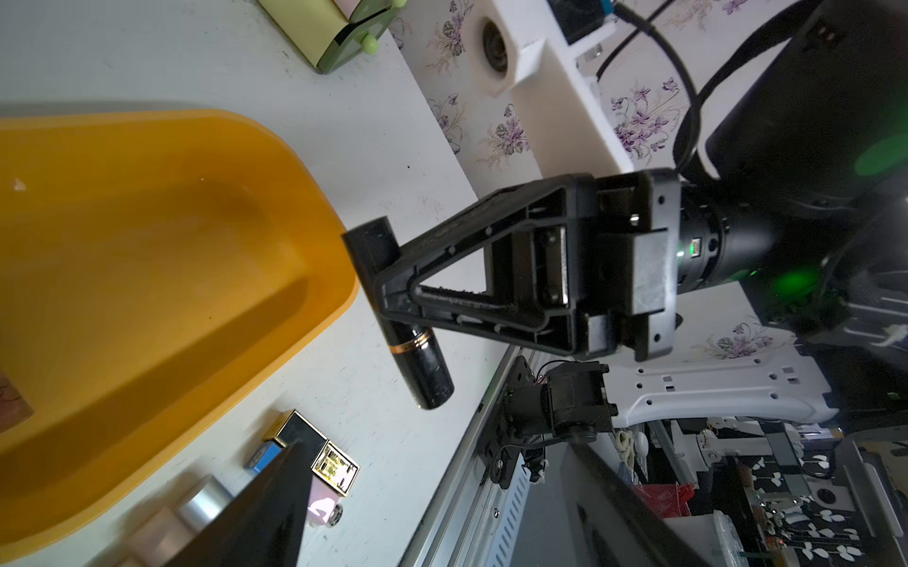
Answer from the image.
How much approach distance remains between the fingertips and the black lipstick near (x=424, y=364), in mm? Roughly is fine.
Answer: 39 mm.
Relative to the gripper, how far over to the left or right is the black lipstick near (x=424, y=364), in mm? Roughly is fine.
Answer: Left: 10 mm.
